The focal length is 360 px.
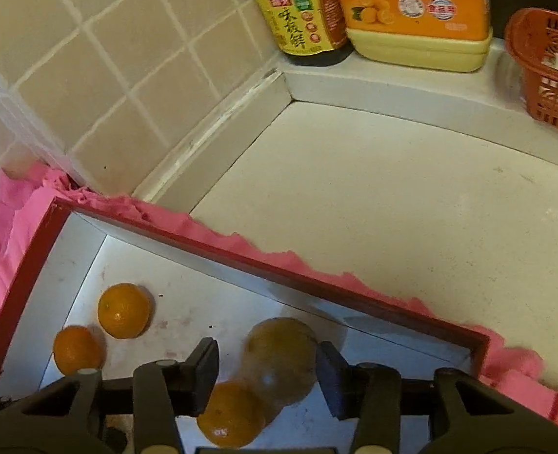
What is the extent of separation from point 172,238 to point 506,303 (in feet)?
0.725

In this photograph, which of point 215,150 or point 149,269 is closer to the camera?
point 149,269

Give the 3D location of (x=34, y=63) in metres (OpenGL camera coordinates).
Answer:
(-0.178, 0.127, -0.207)

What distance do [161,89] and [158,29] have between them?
5.7 centimetres

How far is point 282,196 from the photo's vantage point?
1.105 ft

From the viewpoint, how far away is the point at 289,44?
1.187 feet

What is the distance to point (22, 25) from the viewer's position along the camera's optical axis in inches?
7.31

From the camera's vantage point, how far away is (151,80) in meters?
0.292

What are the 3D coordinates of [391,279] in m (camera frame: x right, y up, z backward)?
(0.082, -0.037, -0.254)

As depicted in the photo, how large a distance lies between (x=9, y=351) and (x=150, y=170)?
20.9 cm

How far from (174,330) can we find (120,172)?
6.12 inches

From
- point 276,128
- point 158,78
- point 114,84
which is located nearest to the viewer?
point 114,84

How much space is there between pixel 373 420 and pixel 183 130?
0.324 m

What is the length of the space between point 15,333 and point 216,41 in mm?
325

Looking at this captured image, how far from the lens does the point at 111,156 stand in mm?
289

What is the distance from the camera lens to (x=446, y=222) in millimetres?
267

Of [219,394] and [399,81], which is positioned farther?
[399,81]

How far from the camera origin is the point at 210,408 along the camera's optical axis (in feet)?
0.555

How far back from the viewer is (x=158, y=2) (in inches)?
10.39

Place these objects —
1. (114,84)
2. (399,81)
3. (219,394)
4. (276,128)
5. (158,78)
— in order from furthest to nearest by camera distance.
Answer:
(276,128)
(399,81)
(158,78)
(114,84)
(219,394)

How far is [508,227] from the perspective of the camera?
24.6cm

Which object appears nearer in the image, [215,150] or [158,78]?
[158,78]

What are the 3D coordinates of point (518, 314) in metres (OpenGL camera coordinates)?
(0.166, -0.056, -0.207)
